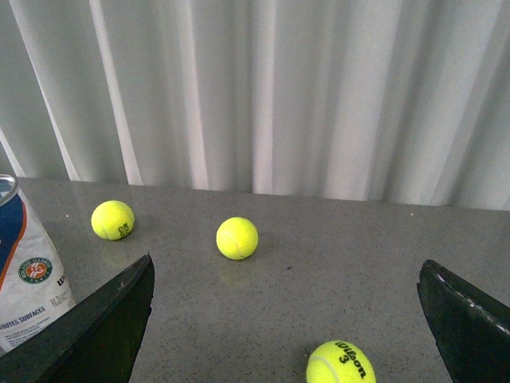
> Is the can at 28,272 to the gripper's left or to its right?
left
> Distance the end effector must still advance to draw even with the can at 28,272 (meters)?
0.14 meters
